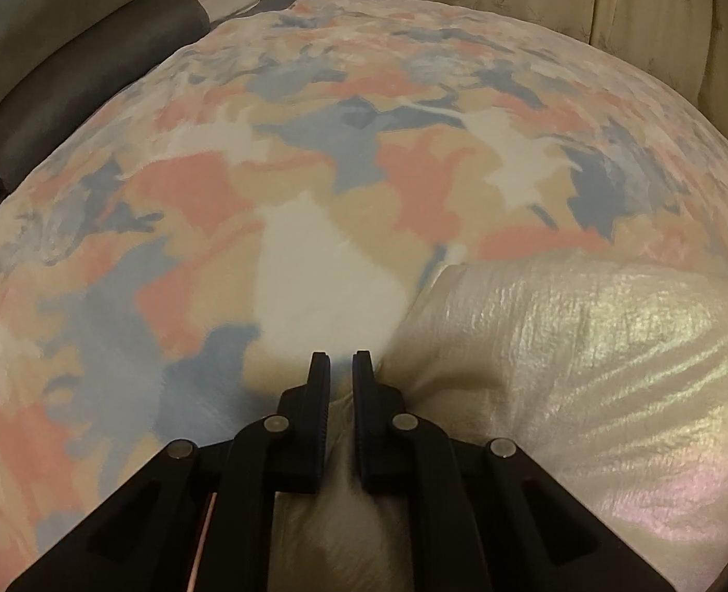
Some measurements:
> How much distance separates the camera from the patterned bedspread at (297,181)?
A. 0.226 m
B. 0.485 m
A
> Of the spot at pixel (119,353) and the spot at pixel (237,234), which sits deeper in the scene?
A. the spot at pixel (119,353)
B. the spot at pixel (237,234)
B
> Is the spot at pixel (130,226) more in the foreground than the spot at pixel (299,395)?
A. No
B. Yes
A
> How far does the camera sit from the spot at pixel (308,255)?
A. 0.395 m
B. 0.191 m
B
